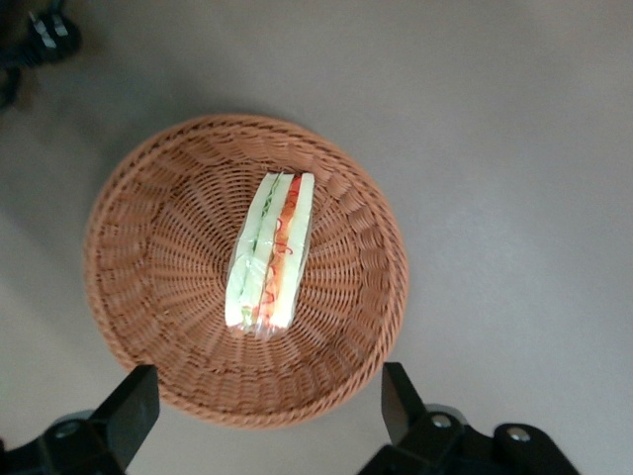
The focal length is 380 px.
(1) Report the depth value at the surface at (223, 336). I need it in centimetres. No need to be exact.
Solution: 40 cm
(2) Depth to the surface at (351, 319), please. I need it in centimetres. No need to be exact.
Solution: 38 cm
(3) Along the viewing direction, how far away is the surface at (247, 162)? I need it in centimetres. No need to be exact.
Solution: 36 cm
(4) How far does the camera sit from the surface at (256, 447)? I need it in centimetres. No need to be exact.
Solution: 44 cm
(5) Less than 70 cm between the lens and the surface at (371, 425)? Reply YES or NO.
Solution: YES
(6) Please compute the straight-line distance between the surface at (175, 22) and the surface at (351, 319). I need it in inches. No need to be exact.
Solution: 13 in
